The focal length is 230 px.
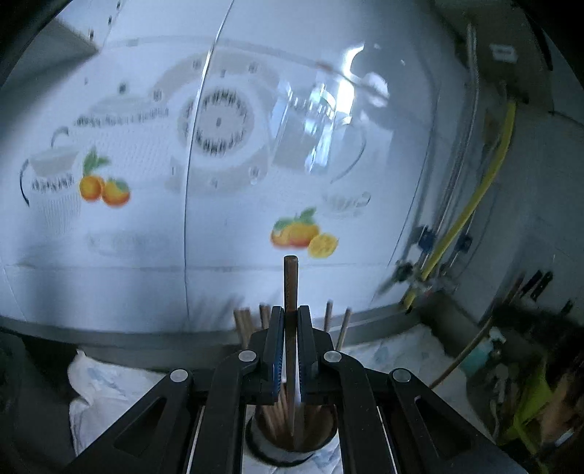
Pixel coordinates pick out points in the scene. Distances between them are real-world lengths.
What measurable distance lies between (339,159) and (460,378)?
55.3 centimetres

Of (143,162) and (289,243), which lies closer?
(143,162)

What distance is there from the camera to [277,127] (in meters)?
0.203

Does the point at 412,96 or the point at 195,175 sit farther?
the point at 412,96

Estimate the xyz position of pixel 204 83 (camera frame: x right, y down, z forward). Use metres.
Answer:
(-0.081, -0.157, 0.153)

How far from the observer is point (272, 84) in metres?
0.177

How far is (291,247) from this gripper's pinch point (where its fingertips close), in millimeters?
159

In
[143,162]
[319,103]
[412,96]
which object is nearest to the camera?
[143,162]

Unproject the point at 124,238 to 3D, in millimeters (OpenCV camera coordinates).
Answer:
(-181, -16, 193)

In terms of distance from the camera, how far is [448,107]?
0.865 feet

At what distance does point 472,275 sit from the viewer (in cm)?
47.7

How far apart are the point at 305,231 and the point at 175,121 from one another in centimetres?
19.7

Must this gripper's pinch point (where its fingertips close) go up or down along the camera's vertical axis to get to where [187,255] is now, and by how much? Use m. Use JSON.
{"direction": "up", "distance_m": 0.033}

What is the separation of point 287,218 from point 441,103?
33.8 cm

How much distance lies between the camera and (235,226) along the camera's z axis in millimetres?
242

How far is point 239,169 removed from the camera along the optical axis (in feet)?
0.694

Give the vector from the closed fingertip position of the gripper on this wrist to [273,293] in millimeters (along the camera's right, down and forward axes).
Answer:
(-27, 22, 181)

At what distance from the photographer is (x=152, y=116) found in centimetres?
14.9

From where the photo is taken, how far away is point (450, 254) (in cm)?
42.3

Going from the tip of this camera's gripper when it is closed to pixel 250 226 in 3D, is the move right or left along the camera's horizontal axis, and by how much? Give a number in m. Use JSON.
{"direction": "left", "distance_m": 0.047}

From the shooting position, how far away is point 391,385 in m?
0.060

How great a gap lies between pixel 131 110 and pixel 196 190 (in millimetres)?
111

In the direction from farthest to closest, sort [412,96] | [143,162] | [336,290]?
[336,290]
[412,96]
[143,162]

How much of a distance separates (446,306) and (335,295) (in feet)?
1.389

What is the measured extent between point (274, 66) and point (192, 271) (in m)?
0.243

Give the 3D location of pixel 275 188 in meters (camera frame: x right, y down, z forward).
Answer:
(-0.018, -0.070, 0.237)

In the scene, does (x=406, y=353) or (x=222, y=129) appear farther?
(x=406, y=353)
